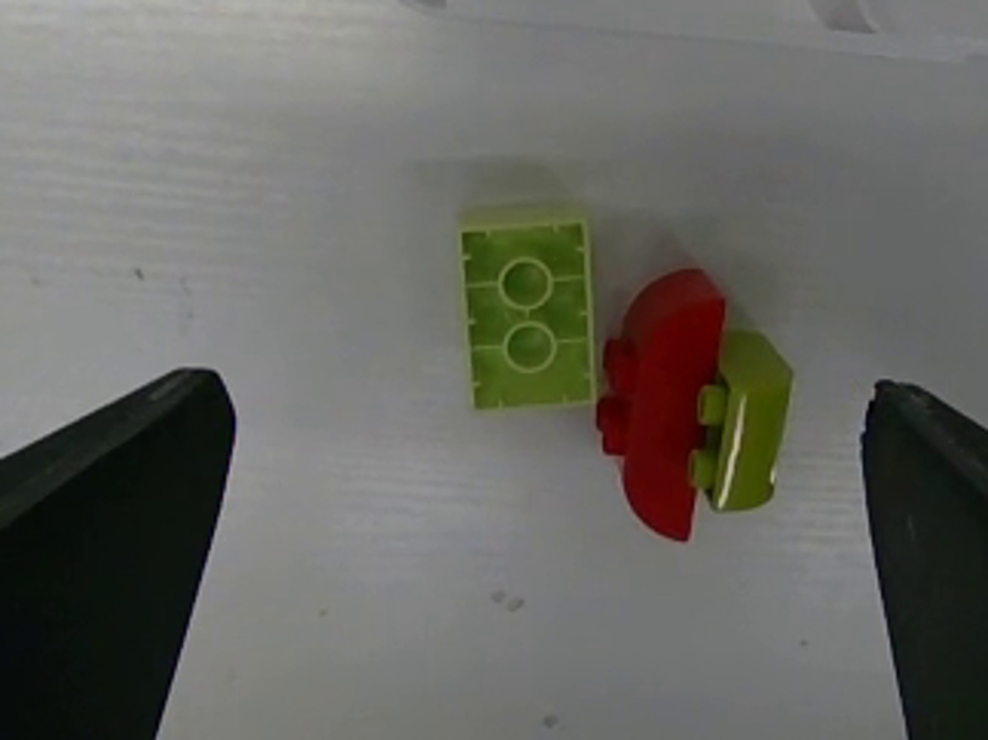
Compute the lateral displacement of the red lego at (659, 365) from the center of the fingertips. 2.4 cm right
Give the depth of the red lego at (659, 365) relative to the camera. around 28.6 cm
